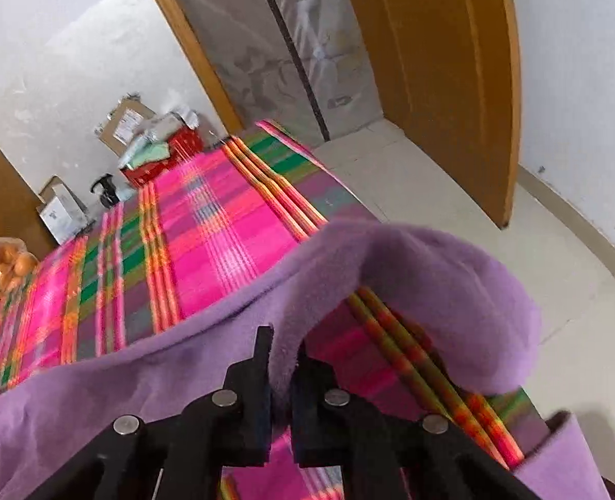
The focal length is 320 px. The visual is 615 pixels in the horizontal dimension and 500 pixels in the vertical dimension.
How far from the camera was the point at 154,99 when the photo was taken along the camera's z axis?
1.071m

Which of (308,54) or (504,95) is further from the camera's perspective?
(308,54)

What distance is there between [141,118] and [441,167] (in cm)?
125.4

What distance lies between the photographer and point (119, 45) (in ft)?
2.858

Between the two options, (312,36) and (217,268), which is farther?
(312,36)

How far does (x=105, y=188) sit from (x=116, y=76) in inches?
19.49

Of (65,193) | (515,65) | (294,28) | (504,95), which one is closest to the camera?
(515,65)

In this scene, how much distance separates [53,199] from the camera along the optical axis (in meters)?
1.038

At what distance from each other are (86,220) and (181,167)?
3.503ft

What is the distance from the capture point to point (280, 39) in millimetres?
1297

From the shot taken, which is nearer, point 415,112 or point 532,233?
point 532,233

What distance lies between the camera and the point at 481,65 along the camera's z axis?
69.9 cm

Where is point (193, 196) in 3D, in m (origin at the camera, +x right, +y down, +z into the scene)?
(-0.141, -0.068, 0.374)

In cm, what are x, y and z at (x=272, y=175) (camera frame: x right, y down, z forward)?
(-3.8, -8.3, 34.3)

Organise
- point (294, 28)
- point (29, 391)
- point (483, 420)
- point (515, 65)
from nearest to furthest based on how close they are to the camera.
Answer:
point (483, 420) < point (29, 391) < point (515, 65) < point (294, 28)

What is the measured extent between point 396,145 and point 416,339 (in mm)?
1517

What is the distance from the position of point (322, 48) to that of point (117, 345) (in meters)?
1.626

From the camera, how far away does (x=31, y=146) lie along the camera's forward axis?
94.6 centimetres

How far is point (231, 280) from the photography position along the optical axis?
255 millimetres

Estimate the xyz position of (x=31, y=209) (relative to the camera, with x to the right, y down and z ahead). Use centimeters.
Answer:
(-123.7, -18.7, 102.0)

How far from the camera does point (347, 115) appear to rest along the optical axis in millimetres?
1671

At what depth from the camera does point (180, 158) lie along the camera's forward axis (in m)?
1.013

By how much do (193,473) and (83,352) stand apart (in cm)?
29.2
